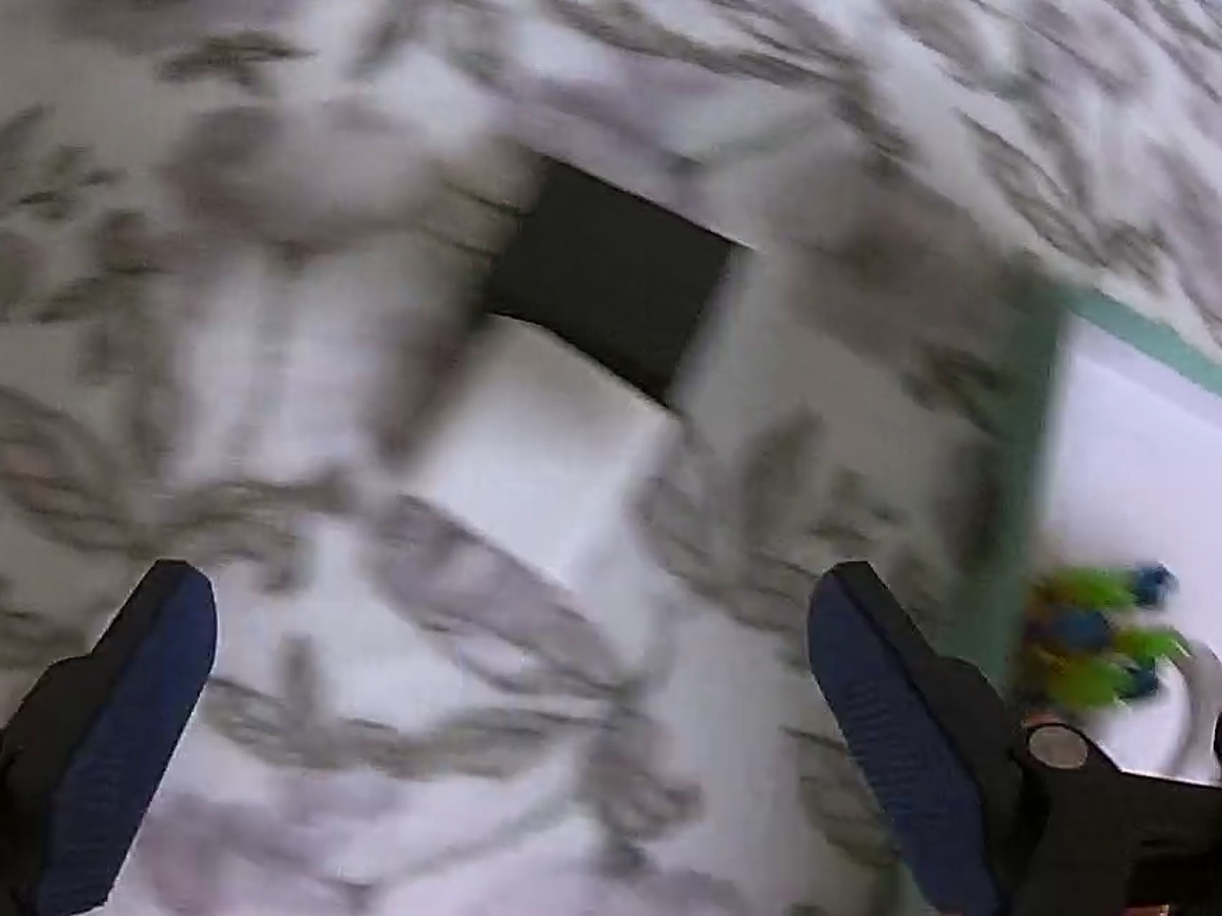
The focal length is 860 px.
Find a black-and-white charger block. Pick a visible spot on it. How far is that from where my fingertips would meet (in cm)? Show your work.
Where the fingertips would meet: pixel (505, 565), depth: about 13.1 cm
Black-and-white charger block: pixel (580, 344), depth: about 17.4 cm
Ahead = object depth - fingertip depth = 17.4 - 13.1 = 4.3 cm
Right of the fingertips: about 1.5 cm
Down from the fingertips: about -3.4 cm
Total distance = sqrt(ahead^2 + right^2 + down^2) = sqrt(4.3^2 + 1.5^2 + (-3.4)^2) = 5.7 cm
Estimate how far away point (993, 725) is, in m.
0.074
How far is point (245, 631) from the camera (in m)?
0.173
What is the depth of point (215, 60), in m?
0.209
